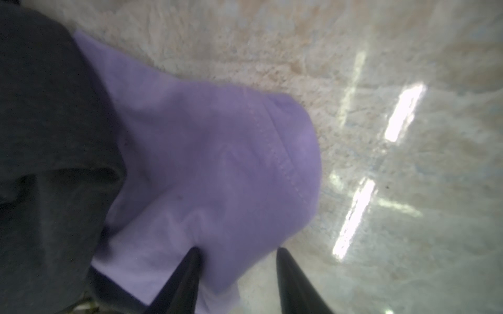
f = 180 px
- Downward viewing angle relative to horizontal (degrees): 65
